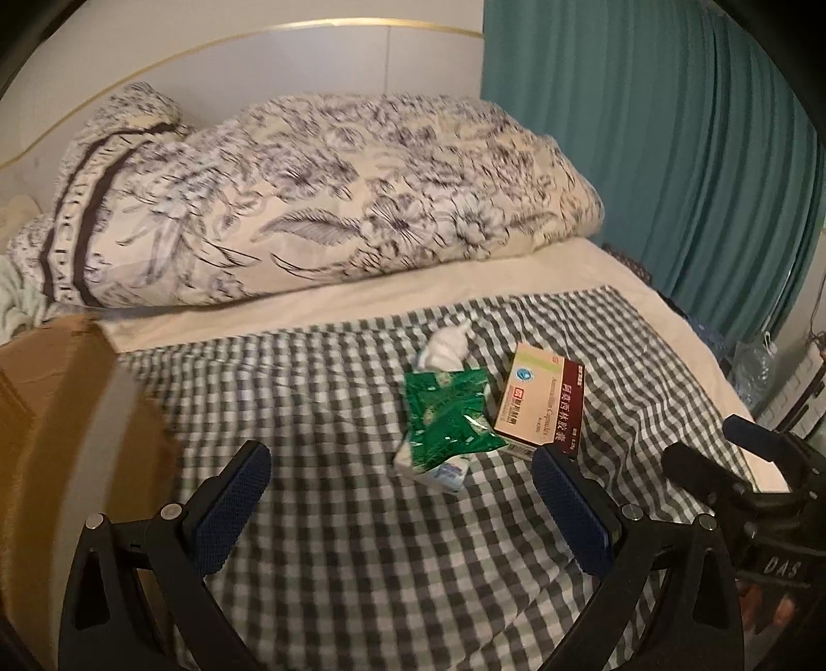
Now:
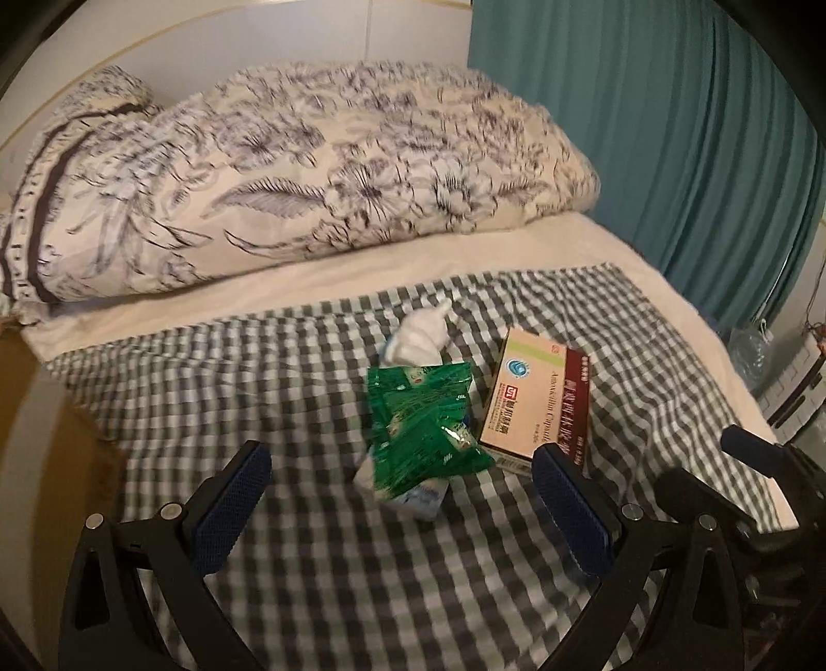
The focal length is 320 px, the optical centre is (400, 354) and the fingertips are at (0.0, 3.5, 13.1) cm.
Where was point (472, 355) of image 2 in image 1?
[487, 365]
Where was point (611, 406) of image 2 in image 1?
[604, 407]
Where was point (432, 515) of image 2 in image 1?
[457, 488]
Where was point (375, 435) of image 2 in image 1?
[411, 424]
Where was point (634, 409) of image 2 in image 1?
[624, 410]
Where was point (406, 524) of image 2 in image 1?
[434, 497]
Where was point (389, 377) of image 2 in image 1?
[422, 380]
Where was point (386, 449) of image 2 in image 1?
[421, 435]
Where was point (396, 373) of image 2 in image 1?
[428, 377]
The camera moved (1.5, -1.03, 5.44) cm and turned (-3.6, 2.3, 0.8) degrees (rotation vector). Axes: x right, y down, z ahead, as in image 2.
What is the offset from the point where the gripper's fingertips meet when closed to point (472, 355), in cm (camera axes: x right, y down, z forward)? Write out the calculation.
Match in image 1: (487, 365)
Lens distortion: small
Without the rotation = (487, 365) rotated by (3.6, -2.3, -0.8) degrees = (473, 344)
Shift in y = 344 - 355 = -11 px
Pixels from centre = 344 - 354 = -10 px
Depth = (focal length · move down - pixels from centre · move ahead) / shift = (320 · (-1.03) - (-10) · 5.44) / (-11) = (-329.6 - (-54.4)) / (-11) = -275.2 / (-11) = 25.0 cm
Right of the camera ≈ 5.8 cm
Down from the camera ≈ 0.1 cm
Offset = (right, down, depth) - fingertips = (5.8, 0.1, 25.0) - (0.0, 3.5, 13.1) = (5.8, -3.4, 11.9) cm
Would closing now pinch that exact spot? no
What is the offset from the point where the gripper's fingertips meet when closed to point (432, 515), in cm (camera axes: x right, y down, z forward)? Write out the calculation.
Match in image 1: (457, 488)
Lens distortion: too large to triangulate
Estimated depth ≈ 16.4 cm
Right of the camera ≈ 1.8 cm
Down from the camera ≈ 9.1 cm
Offset = (right, down, depth) - fingertips = (1.8, 9.1, 16.4) - (0.0, 3.5, 13.1) = (1.8, 5.6, 3.3) cm
Would closing now pinch that exact spot? no
